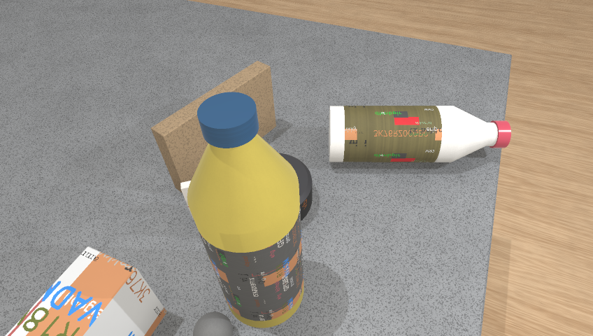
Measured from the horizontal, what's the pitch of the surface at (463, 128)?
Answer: 43 degrees
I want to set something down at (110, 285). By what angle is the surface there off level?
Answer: 0 degrees
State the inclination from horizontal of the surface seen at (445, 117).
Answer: 15 degrees
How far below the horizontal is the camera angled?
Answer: 47 degrees
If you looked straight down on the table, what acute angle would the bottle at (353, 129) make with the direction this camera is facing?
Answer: 85 degrees
